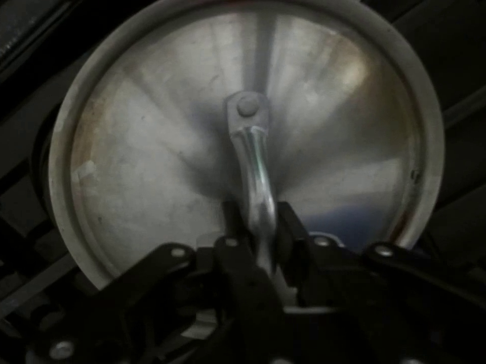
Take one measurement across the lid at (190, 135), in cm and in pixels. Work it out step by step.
Physical span ≈ 17.3 cm
Edge pixels: (50, 154), (438, 103)
Apparent span = √((438 - 50)² + (154 - 103)²) = 391 px
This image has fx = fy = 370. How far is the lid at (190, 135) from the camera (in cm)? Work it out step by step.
Distance = focal length × physical span / apparent span = 370 × 17.3 / 391 = 16.4 cm
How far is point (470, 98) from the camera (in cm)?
18.3
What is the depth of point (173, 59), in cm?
16.3
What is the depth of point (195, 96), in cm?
16.6
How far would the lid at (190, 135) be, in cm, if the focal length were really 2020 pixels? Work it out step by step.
Distance = focal length × physical span / apparent span = 2020 × 17.3 / 391 = 89.4 cm
